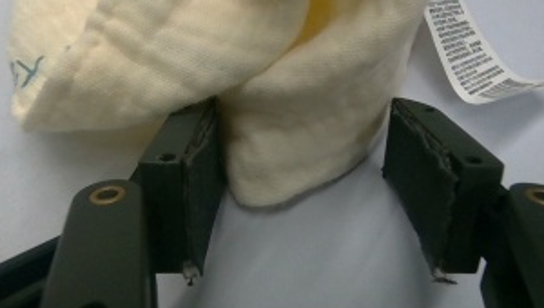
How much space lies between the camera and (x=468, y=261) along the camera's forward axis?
77 millimetres

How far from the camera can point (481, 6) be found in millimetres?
138

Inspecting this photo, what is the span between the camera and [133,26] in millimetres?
75

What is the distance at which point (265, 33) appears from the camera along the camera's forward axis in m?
0.080

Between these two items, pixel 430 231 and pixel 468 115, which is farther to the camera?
pixel 468 115

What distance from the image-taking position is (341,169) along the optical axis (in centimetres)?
10.1

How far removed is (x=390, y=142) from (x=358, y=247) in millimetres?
28

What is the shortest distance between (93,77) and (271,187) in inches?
1.82

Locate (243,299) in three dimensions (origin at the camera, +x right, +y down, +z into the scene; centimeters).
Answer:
(-0.7, 3.5, 9.6)

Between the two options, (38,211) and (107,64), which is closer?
(107,64)

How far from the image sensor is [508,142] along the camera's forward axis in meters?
0.116

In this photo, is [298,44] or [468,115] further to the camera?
[468,115]

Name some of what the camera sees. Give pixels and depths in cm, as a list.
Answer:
- cream cloth [256, 49]: 8.0 cm
- white care label [468, 38]: 13.1 cm

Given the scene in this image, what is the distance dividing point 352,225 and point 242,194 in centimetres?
3.1

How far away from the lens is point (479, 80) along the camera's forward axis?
0.407 ft

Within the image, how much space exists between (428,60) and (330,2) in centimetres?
6.1

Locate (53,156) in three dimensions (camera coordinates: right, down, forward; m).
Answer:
(-0.062, 0.001, 0.112)

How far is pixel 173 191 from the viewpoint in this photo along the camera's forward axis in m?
0.072
